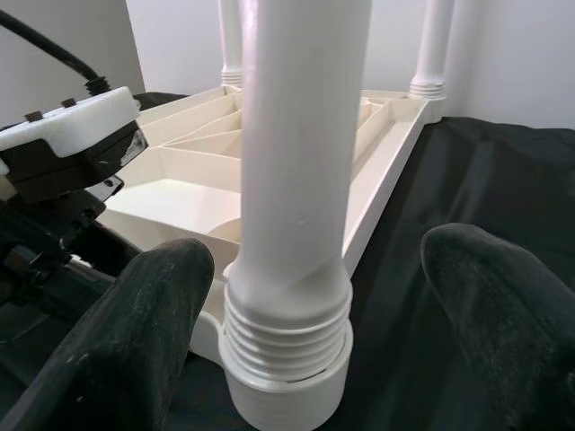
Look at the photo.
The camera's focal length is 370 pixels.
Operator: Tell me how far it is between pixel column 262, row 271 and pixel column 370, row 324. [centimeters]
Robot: about 11.9 cm
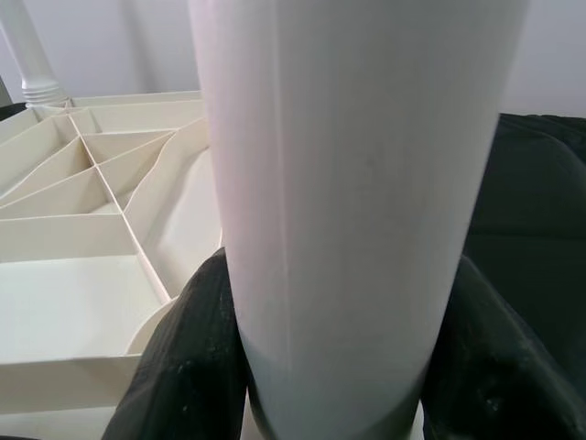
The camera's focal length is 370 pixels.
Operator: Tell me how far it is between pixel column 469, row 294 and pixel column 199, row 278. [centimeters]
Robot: about 4.7 cm
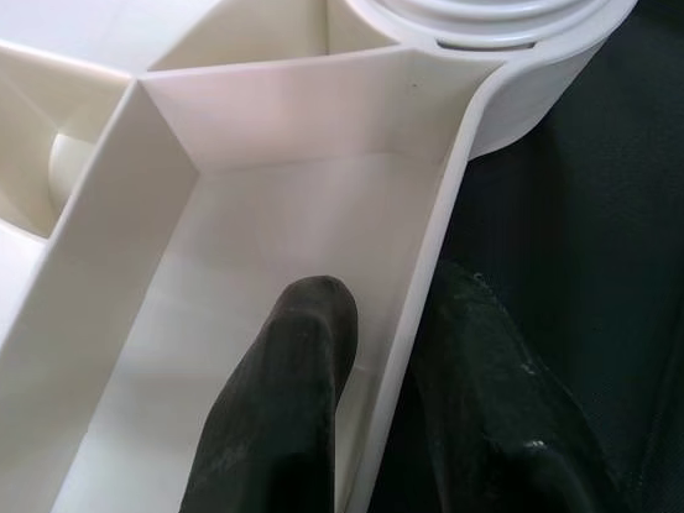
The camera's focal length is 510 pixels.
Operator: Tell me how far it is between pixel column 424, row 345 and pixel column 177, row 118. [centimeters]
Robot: about 7.4 cm
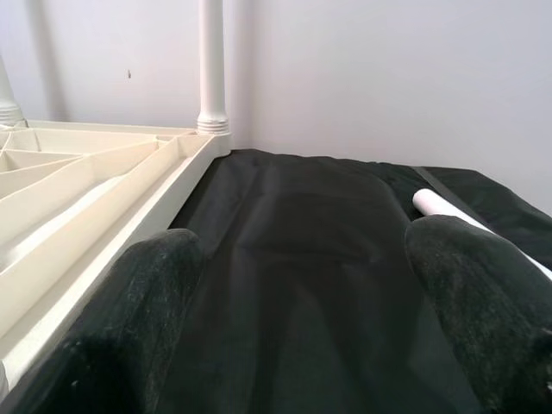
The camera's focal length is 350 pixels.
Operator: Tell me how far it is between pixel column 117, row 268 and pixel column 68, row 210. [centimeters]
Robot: about 31.5 cm
